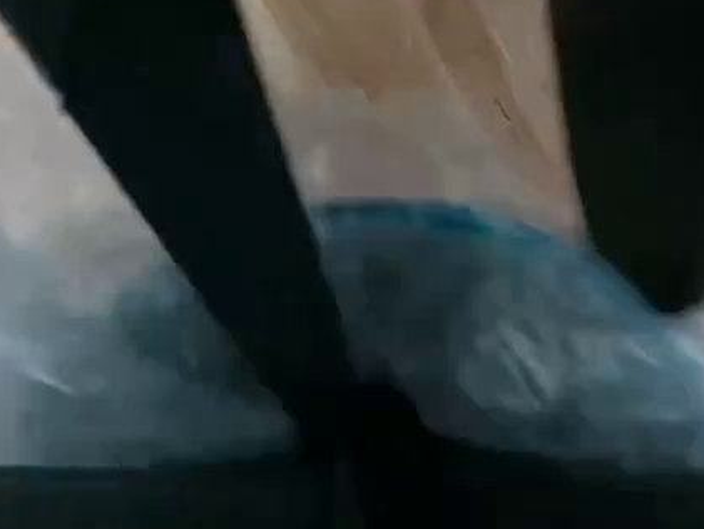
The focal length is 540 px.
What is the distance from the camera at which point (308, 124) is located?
160 mm

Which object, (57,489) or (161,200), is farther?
(161,200)

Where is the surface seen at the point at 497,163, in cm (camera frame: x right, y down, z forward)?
(4.1, -2.9, 16.3)

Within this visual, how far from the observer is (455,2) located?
16.1 centimetres

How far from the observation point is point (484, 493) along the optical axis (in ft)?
0.171

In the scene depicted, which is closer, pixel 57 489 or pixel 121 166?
pixel 57 489

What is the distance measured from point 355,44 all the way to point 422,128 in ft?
0.103

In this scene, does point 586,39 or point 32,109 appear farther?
point 32,109

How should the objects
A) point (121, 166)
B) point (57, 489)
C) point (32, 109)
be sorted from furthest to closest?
1. point (32, 109)
2. point (121, 166)
3. point (57, 489)

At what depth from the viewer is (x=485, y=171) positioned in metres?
0.163

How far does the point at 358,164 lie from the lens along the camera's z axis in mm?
161

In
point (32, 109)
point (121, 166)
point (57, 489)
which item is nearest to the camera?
point (57, 489)

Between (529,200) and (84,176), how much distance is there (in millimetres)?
132

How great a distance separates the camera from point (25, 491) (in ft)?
0.105

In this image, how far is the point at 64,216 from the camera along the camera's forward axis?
156 mm

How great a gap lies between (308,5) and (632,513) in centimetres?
15.5

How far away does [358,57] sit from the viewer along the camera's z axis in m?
0.160

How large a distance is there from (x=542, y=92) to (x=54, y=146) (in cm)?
14.6

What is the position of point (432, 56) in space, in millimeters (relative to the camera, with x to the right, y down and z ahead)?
(23, -61, 161)

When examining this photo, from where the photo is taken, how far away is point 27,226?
0.154 metres

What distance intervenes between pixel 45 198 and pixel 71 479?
14.8cm

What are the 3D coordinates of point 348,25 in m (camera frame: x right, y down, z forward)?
(-0.001, -0.070, 0.160)

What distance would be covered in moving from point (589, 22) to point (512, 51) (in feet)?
0.364
